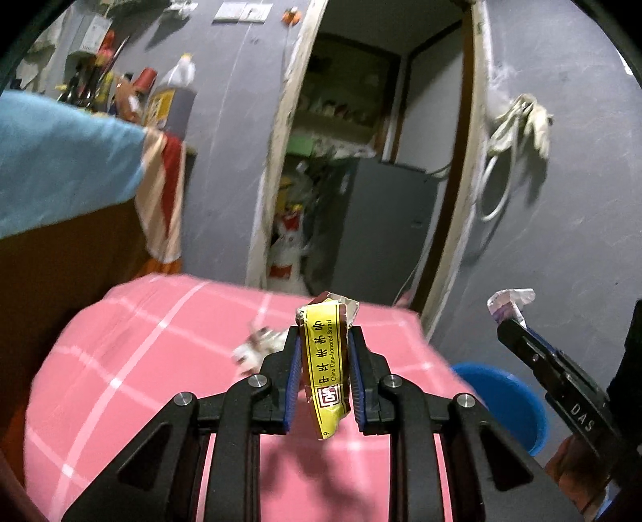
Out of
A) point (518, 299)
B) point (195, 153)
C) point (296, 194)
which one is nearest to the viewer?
point (518, 299)

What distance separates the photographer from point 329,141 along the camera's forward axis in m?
1.775

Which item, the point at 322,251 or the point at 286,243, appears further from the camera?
the point at 286,243

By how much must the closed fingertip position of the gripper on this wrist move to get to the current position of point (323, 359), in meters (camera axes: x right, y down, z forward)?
(0.001, 0.006, -0.023)

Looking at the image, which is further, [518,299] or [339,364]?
[518,299]

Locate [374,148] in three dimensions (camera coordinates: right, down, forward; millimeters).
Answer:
(430, -1001, 1818)

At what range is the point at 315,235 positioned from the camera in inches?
60.07

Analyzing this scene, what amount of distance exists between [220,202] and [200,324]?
474 mm

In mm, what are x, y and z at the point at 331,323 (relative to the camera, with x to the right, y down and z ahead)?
(4, 24, 108)

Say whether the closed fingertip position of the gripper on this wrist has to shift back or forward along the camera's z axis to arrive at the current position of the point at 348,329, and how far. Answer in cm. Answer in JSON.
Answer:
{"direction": "back", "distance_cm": 1.9}

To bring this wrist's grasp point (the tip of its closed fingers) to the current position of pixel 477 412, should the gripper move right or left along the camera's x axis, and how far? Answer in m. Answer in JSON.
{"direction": "right", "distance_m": 0.048}

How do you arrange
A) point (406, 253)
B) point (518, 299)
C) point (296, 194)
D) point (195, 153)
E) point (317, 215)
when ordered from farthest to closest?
point (296, 194)
point (317, 215)
point (406, 253)
point (195, 153)
point (518, 299)

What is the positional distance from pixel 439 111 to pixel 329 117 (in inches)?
35.19

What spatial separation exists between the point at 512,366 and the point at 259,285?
0.906 m

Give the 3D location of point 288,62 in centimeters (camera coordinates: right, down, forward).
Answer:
(-9.7, -60.1, 51.9)

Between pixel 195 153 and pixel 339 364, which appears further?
pixel 195 153

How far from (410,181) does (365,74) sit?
131.6cm

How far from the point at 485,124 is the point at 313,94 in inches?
56.58

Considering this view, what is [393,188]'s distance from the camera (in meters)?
1.091

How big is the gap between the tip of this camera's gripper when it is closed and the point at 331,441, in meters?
0.107

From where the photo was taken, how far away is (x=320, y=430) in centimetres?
10.0

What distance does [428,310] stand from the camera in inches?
37.79

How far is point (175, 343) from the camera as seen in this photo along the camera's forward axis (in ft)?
0.713

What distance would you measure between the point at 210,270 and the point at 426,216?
105.9 centimetres

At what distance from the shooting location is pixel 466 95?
0.706 meters

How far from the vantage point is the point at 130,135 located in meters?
0.231

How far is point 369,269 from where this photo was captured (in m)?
1.214
